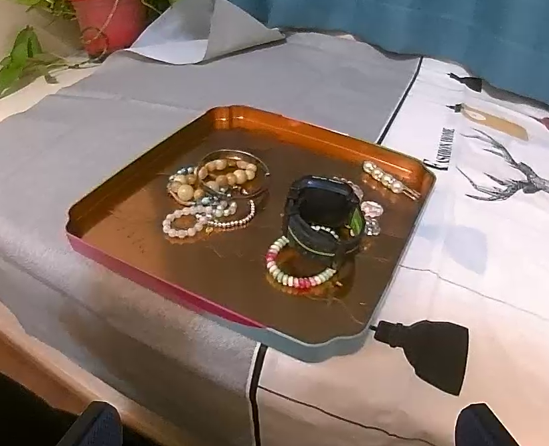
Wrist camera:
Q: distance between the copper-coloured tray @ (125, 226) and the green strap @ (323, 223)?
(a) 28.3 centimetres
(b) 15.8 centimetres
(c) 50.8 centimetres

(b) 15.8 centimetres

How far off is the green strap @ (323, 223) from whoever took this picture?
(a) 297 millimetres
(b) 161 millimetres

(a) 297 millimetres

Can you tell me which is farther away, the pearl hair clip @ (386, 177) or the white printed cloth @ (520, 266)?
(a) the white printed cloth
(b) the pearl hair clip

(b) the pearl hair clip

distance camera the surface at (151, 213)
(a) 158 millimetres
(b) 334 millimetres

(b) 334 millimetres

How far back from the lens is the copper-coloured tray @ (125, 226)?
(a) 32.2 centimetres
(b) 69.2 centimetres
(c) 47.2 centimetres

(a) 32.2 centimetres

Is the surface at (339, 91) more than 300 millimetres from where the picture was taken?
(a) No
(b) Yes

(b) Yes

